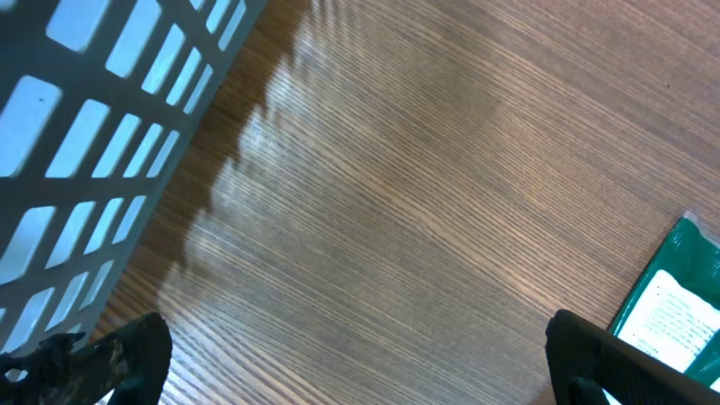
- Would the gripper have to move left or right to meet the green package near (666, 322)?
= right
- How far in front of the end effector tip, along its axis, is the green package near (666, 322), in cm? Just the number.
= 10.8
